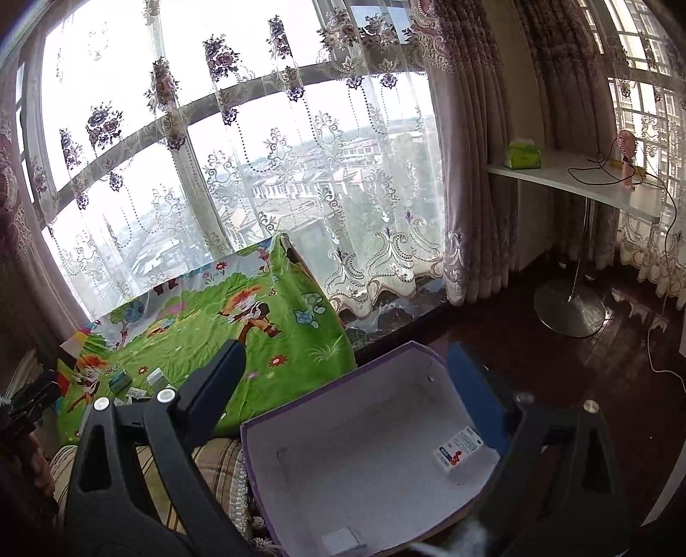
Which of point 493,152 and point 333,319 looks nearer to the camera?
point 333,319

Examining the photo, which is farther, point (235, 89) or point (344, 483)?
point (235, 89)

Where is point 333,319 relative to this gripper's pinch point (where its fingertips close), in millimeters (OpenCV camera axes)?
(-26, 59, 338)

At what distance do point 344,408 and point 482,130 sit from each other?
3.072ft

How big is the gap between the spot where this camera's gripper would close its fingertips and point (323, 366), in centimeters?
29.5

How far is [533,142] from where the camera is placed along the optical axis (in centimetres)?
69.7

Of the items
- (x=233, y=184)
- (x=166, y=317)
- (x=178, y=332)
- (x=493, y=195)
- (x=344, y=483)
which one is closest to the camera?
(x=344, y=483)

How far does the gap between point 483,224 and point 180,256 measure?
1.155 m

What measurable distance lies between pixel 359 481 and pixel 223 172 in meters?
0.907

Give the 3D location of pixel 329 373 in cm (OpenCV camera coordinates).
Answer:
(-2.8, 16.4, 38.1)

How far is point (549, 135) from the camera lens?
0.934m

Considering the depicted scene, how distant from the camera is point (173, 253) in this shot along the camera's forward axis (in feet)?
2.583

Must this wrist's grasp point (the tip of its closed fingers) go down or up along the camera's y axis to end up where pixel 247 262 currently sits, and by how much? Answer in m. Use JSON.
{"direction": "up", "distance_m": 0.050}

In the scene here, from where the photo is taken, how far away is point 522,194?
3.249 feet

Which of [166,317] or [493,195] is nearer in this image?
[166,317]

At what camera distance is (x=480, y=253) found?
1021 mm

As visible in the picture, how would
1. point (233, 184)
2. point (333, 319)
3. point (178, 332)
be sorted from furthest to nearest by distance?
point (233, 184)
point (178, 332)
point (333, 319)

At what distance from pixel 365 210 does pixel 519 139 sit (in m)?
0.659

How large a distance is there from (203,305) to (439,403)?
26.37 inches

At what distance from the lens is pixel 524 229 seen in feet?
3.581

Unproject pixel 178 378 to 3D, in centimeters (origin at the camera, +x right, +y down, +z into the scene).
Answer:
(-35.6, 23.5, 43.6)

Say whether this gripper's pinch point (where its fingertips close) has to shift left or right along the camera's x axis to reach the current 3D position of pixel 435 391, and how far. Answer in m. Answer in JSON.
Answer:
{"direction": "right", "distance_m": 0.147}

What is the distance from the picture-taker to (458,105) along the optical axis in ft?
2.289

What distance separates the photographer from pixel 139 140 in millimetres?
583

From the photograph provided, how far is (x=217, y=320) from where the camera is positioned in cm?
60.2

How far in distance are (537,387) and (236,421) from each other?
1020mm

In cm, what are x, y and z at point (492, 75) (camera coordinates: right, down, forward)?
(54.1, -71.4, 67.7)
